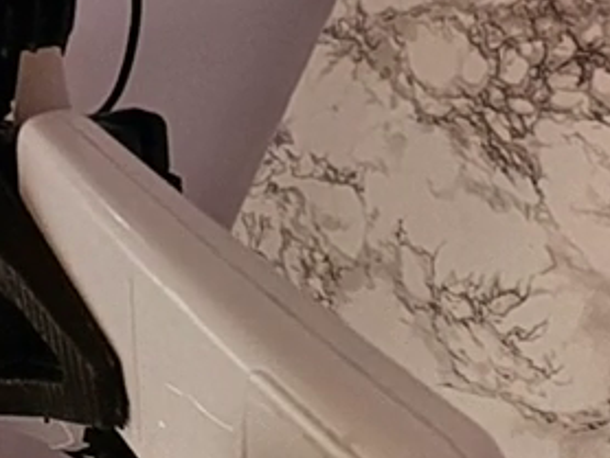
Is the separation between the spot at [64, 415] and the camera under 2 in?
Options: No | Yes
No
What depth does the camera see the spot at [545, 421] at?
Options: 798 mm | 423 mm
423 mm
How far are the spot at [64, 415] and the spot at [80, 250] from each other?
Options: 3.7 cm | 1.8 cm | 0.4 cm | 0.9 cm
3.7 cm
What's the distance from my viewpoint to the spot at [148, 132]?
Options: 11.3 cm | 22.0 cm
22.0 cm
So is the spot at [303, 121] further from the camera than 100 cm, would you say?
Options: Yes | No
No
